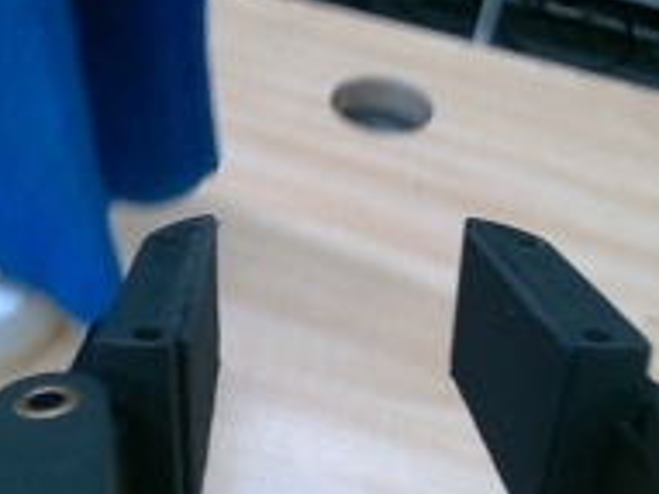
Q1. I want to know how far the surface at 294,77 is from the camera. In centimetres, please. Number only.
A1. 37.6

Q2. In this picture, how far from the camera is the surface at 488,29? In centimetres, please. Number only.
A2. 157.8

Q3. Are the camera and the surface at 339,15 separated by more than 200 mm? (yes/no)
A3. Yes

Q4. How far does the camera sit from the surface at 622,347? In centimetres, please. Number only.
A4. 7.4

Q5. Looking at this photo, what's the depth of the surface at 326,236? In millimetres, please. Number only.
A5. 291

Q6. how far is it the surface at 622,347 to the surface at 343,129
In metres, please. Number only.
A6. 0.281

